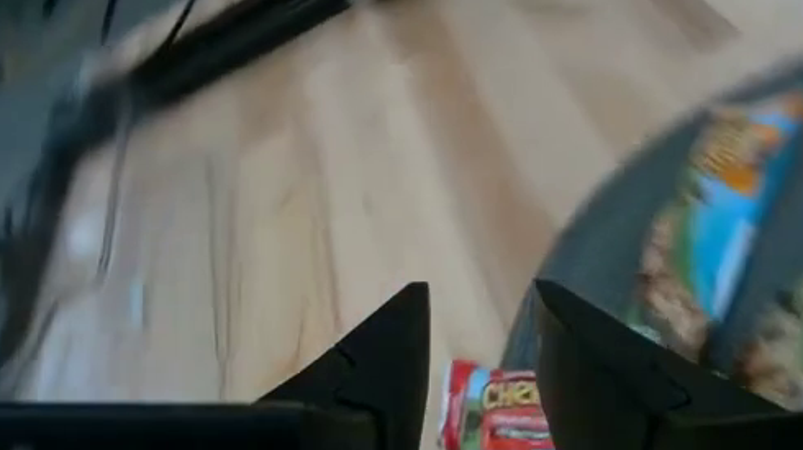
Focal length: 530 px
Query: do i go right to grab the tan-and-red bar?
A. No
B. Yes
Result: B
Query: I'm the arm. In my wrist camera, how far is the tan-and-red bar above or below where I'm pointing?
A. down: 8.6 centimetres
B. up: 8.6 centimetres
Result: A
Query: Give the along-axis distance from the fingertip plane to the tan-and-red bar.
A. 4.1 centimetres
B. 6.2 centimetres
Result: B
